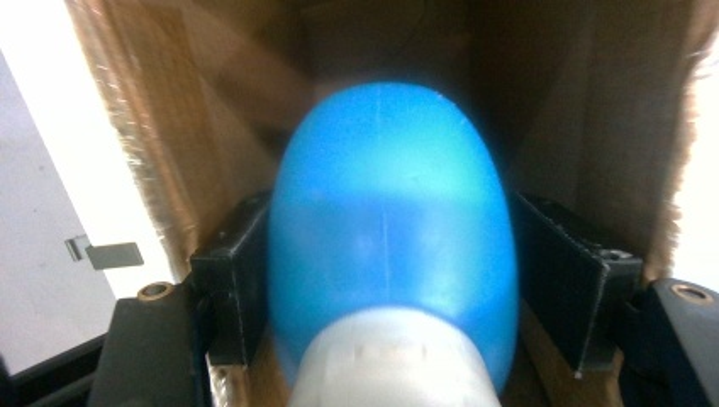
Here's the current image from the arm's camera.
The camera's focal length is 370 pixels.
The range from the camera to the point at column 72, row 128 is 255mm.
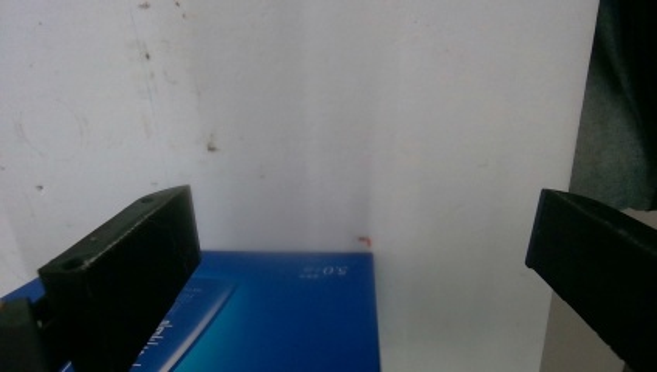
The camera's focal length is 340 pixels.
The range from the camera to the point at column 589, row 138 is 316mm.
